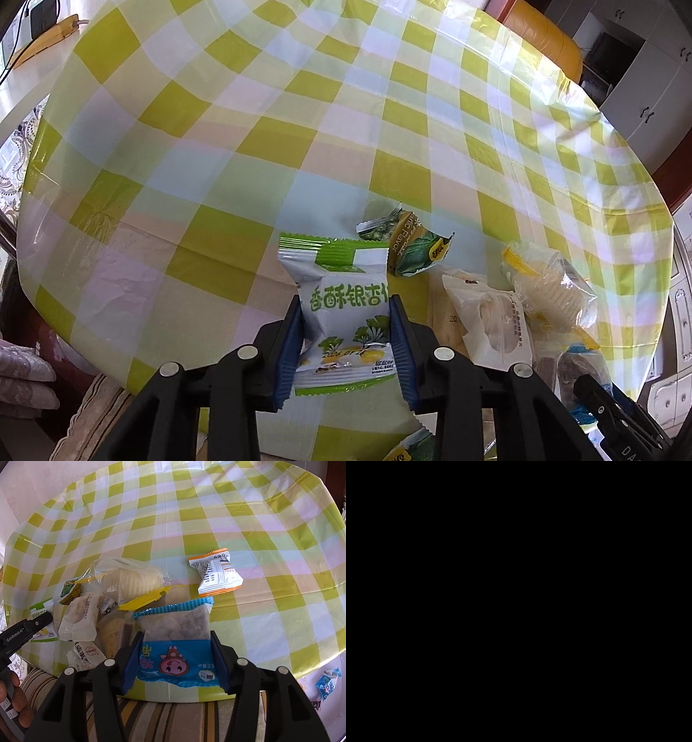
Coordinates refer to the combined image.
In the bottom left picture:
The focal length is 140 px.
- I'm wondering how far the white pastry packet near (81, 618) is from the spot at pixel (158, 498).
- 0.374 metres
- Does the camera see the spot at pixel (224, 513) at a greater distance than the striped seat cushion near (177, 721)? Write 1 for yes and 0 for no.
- 1
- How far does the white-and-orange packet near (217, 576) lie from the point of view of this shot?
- 0.161 metres
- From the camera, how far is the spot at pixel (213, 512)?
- 0.271 metres
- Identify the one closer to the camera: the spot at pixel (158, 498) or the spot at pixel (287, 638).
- the spot at pixel (287, 638)
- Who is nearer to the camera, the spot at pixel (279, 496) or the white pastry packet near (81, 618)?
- the white pastry packet near (81, 618)
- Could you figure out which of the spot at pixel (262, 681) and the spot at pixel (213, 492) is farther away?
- the spot at pixel (213, 492)
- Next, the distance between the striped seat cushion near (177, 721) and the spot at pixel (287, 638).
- 0.154 metres
